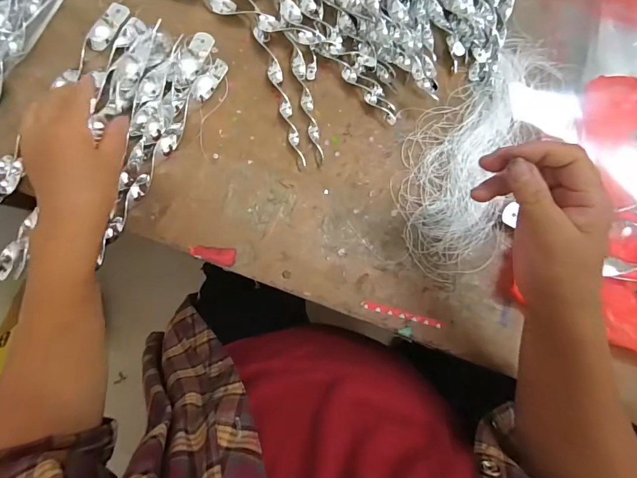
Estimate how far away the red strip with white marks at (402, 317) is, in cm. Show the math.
Opposite edges: (362, 304), (443, 325)
Real size ≈ 8.5 cm
Size in the image = √((443 − 362)² + (325 − 304)²) = 84 px
Focal length ≈ 380 px
Distance = focal length × real size ÷ size in the image = 380 × 8.5 ÷ 84 = 38.5 cm
